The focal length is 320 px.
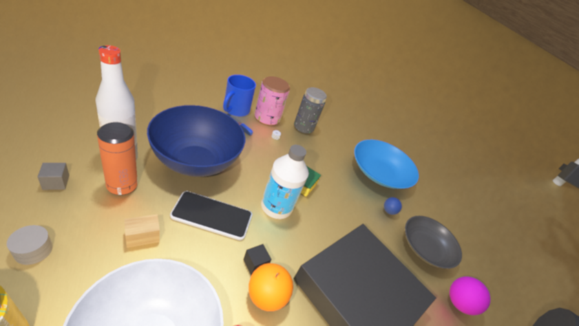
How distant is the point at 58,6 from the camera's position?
1014 millimetres

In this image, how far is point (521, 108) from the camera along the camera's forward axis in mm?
1483

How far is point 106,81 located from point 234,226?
327mm

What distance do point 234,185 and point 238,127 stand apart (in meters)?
0.132

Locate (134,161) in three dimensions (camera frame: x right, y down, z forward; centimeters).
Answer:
(-27.2, -0.3, 55.5)

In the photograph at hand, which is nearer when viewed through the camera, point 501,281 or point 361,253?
point 361,253

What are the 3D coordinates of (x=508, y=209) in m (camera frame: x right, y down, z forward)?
(0.610, 0.128, 0.880)

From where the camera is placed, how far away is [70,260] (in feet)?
1.574

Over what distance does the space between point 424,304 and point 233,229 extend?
354mm

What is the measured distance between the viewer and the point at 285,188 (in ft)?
1.903

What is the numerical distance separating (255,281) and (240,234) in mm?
121

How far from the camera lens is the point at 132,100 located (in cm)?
56.1

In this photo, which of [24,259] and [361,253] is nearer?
[24,259]

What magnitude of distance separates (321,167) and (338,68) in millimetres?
615

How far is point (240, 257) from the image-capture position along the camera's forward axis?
55.8 cm

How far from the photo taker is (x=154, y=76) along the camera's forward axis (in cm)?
88.1

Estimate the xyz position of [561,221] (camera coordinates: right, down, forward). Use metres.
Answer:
(0.778, 0.167, 0.906)

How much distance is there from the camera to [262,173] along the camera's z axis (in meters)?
0.722

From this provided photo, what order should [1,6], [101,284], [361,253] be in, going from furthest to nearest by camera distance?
[1,6], [361,253], [101,284]

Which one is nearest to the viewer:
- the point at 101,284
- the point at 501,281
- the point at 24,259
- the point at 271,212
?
the point at 101,284

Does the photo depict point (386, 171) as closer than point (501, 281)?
No

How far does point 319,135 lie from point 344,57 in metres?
0.606

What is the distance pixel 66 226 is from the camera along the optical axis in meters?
0.515
